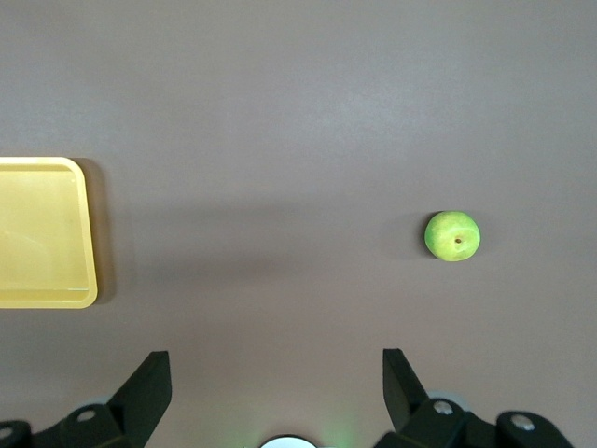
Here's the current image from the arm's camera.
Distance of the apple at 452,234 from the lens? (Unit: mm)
558 mm

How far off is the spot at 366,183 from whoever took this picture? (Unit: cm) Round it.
61 cm

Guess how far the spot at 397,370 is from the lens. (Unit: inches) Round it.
5 in

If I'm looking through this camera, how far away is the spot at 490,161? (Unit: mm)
595 mm

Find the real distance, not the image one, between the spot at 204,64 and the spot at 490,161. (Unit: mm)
492 mm

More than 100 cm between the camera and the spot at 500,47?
nope

